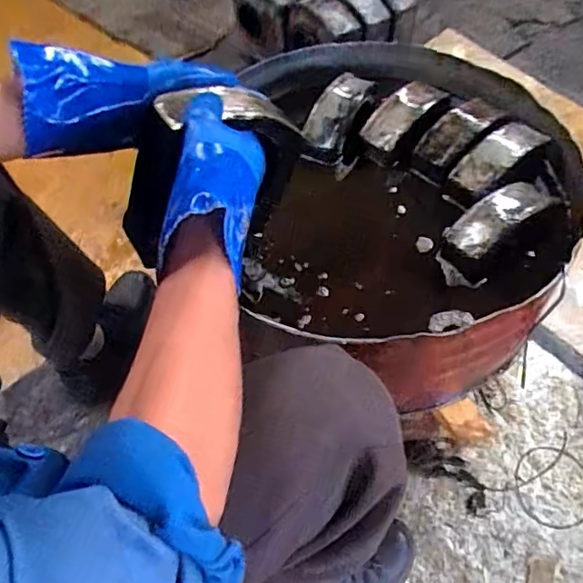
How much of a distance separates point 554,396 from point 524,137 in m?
0.435

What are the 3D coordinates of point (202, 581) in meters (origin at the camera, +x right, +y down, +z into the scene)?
(-0.046, 0.149, 0.275)

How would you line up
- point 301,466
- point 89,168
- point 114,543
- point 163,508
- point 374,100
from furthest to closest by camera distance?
point 89,168 > point 374,100 > point 301,466 > point 163,508 > point 114,543

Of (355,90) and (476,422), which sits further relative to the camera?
(355,90)

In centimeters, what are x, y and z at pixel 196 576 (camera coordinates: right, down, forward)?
(-4.8, 14.5, 27.3)

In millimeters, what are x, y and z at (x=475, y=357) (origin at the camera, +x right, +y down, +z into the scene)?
(218, 78, 635)

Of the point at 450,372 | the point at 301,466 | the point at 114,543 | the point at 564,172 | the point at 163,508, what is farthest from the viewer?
the point at 564,172

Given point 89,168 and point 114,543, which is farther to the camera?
point 89,168

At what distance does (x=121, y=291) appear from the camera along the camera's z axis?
0.986 m

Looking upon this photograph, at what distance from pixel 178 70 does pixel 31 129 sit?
5.72 inches

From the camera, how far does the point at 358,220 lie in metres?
0.743

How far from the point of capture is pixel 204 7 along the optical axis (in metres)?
1.501

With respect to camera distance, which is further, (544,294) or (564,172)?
(564,172)

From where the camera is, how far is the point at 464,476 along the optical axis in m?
0.830

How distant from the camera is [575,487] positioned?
823 millimetres

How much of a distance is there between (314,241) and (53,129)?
349 millimetres

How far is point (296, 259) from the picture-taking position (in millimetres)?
709

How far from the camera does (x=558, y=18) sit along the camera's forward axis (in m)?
1.386

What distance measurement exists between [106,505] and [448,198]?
615 millimetres

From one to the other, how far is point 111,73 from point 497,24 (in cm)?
124.0

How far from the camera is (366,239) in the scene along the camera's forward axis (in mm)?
727

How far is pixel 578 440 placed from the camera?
855 mm

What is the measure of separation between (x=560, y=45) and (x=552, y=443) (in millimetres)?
1056
